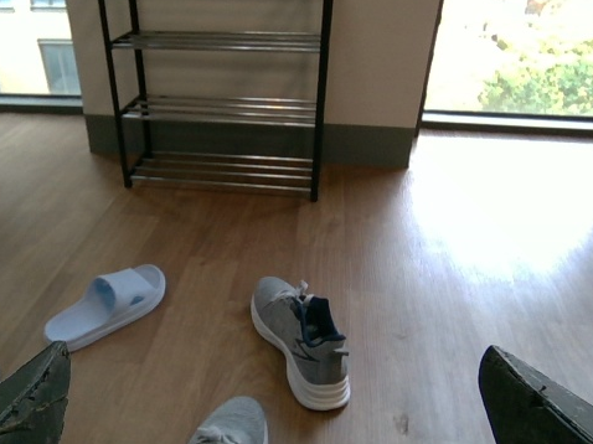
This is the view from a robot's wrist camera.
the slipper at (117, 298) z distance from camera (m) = 0.839
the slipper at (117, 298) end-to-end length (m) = 0.231
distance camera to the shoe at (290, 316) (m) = 0.744
